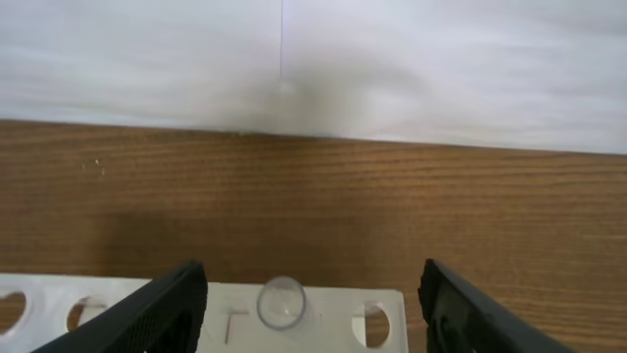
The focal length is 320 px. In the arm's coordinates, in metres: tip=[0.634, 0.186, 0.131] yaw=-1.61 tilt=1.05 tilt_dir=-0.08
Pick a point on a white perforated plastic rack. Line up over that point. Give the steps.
White perforated plastic rack: pixel (329, 329)
Where the gripper would land: (303, 306)
Gap right in the picture: about 0.012 m
Gap up in the picture: about -0.010 m
Picture right, in the arm's axes = (cos(yaw), sin(yaw)) = (cos(-1.61), sin(-1.61)) = (-0.039, -0.999)
Picture up, in the arm's axes = (-sin(yaw), cos(yaw)) = (0.999, -0.039)
Move = gap right * picture right + gap up * picture up = 0.012 * (-0.039, -0.999) + (-0.010) * (0.999, -0.039) = (-0.010, -0.012) m
Target = tip + move = (0.634, 0.186) + (-0.010, -0.012) = (0.624, 0.174) m
Length of the move = sqrt((-0.010)^2 + (-0.012)^2) = 0.016 m
Lined up before the move (within 0.02 m)? 0.016 < 0.02, so yes
